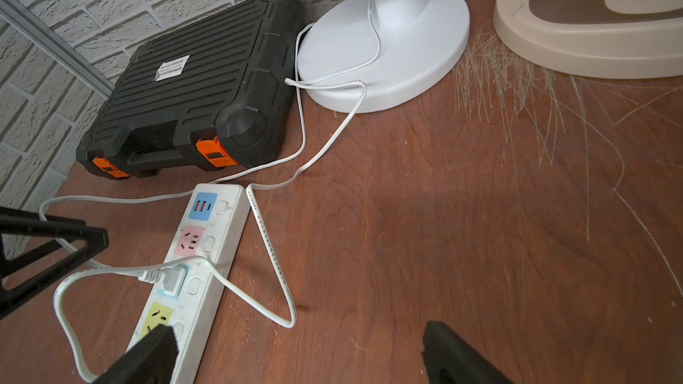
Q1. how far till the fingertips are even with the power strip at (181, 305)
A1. 12.4 centimeters

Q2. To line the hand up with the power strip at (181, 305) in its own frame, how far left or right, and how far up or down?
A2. Left 12.3 centimeters and down 12.4 centimeters

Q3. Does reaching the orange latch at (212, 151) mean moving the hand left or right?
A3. Left

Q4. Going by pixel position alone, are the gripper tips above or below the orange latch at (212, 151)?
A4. Below

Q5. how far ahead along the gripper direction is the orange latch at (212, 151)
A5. 24.9 centimeters

